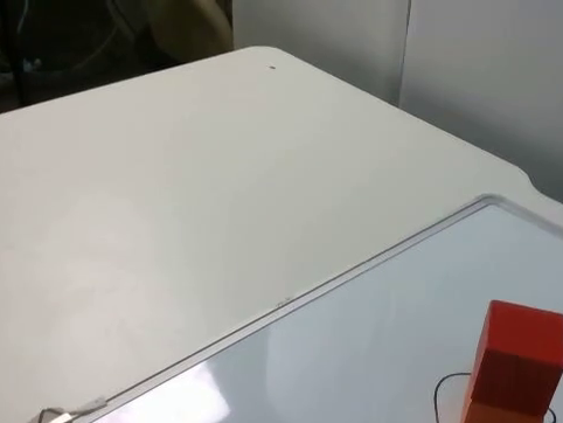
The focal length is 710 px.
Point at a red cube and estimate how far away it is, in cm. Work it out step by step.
Position in the image: (520, 355)
Endpoints: (509, 409), (532, 309)
Size in the image = sqrt((532 - 509)**2 + (409 - 309)**2) = 103 px
Physical size ~ 6.8 cm
Distance from the camera = focal length * physical size / size in the image = 710 * 6.8 / 103 = 46.9 cm
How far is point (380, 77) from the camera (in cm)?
103.0
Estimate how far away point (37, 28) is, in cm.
236.8
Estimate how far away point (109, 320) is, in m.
0.599
